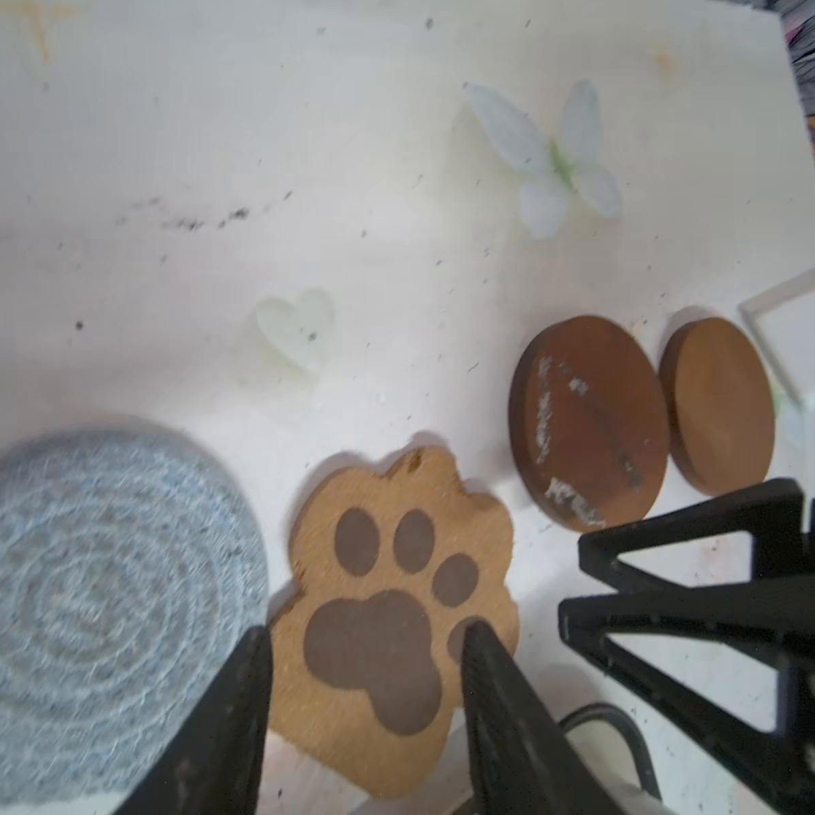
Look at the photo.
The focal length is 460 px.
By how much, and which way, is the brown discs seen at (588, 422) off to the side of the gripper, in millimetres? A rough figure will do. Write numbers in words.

right by one hundred fifteen millimetres

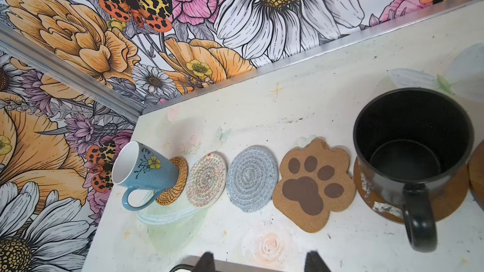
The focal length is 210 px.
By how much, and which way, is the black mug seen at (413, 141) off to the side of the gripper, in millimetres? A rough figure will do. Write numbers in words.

right by one hundred eighty-four millimetres

